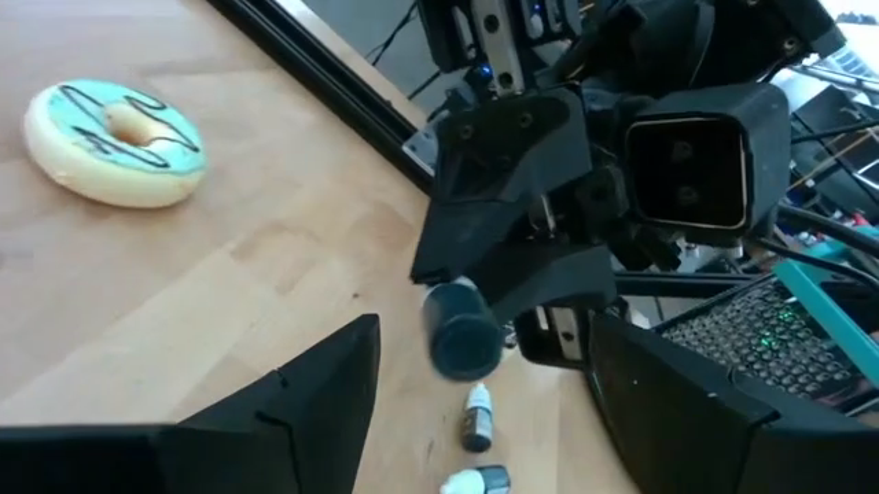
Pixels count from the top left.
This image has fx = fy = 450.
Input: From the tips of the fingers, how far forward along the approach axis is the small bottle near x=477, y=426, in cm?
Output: ~13.3 centimetres
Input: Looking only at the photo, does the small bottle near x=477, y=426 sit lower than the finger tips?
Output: yes
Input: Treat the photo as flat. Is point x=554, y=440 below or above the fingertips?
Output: below
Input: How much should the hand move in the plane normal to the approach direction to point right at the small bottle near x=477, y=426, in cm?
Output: right 1.1 centimetres, down 14.7 centimetres
